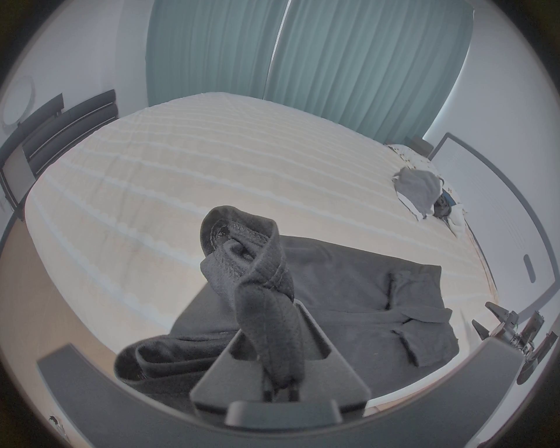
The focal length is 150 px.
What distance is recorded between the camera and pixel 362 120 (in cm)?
120.6

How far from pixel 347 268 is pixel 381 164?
26.41 inches

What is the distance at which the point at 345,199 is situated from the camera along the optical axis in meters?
0.328

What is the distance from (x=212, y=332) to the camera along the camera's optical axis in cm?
10.9

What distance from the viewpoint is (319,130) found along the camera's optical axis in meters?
0.684

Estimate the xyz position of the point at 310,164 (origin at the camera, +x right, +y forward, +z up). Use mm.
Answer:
(85, 393, 165)

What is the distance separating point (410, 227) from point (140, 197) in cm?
61.9

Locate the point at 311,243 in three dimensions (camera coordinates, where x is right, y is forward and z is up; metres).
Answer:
(0.046, 0.217, -0.028)

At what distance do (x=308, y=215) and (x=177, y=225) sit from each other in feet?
0.694

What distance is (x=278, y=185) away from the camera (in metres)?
0.297

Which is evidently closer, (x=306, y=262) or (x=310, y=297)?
(x=310, y=297)

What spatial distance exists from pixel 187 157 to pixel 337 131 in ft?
2.778

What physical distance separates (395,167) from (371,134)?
3.063ft

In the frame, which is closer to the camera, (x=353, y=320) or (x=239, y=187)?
(x=353, y=320)

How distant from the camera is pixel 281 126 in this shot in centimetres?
56.1

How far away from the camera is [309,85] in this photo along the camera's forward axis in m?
1.078

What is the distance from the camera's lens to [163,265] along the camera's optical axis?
0.503 ft

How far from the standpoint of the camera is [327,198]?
31.2 cm

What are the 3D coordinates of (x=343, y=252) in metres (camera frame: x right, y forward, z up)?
(0.098, 0.222, -0.043)

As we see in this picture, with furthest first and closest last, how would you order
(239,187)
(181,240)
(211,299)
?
(239,187) > (181,240) > (211,299)

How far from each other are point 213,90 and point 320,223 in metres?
1.897

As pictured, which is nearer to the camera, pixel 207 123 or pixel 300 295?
pixel 300 295

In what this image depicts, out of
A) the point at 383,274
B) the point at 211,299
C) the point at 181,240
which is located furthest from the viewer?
the point at 383,274
